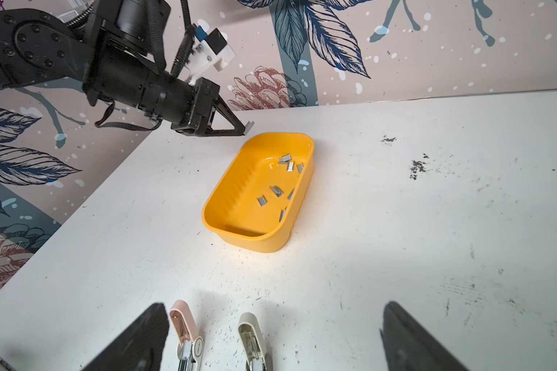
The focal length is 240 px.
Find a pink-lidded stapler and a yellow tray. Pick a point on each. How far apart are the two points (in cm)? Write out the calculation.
Pink-lidded stapler: at (190, 349), depth ≈ 32.8 cm
Yellow tray: at (247, 224), depth ≈ 46.8 cm
Offset across the image ≈ 14.5 cm
Depth offset = 46.8 − 32.8 = 14.0 cm
Total distance = √(offset across the image² + depth offset²) = √(14.5² + 14.0²) = 20.2 cm
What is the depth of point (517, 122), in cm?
45.5
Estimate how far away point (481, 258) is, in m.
0.325
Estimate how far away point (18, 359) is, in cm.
41.6
